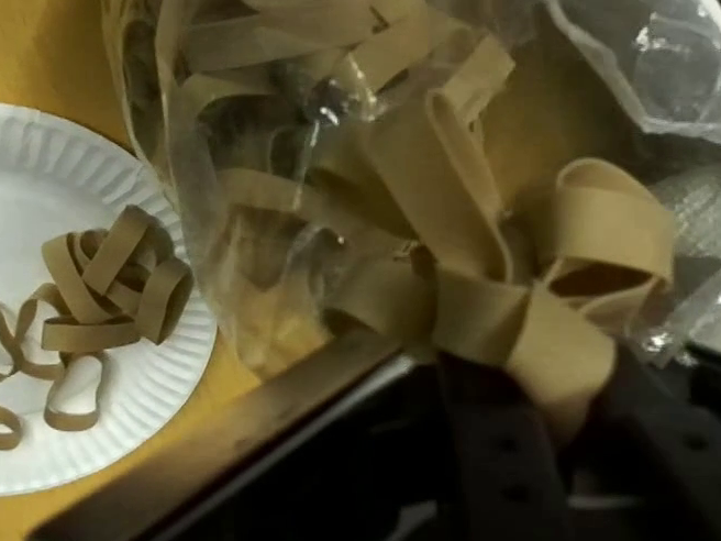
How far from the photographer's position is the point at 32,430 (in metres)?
0.437

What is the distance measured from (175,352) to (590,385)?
34.0 cm

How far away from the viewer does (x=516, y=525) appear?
0.083m

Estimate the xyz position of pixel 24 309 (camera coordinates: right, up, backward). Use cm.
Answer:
(-16.4, -1.9, -39.4)

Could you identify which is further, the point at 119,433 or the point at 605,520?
the point at 119,433

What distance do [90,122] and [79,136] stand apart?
1.0 cm

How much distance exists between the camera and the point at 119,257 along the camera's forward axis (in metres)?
0.367

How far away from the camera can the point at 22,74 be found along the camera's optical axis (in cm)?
34.3

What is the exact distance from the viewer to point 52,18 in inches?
13.17

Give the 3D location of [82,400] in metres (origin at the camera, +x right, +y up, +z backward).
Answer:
(-0.150, -0.070, -0.437)

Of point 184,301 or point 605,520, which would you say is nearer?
point 605,520

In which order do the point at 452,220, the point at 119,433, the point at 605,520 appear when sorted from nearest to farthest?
the point at 605,520, the point at 452,220, the point at 119,433

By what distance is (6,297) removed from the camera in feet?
1.296

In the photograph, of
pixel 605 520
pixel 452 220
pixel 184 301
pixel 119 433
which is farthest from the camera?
pixel 119 433

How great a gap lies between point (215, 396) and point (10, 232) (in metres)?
0.145

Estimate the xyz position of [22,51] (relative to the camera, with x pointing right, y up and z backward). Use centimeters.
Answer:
(-14.4, 9.3, -33.8)

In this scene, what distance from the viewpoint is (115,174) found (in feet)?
1.216

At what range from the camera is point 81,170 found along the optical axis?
369 mm

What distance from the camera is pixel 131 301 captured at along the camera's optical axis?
1.267ft

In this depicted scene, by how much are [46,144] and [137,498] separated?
29.7cm

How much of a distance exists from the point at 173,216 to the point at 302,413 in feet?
0.955

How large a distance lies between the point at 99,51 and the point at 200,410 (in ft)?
0.688
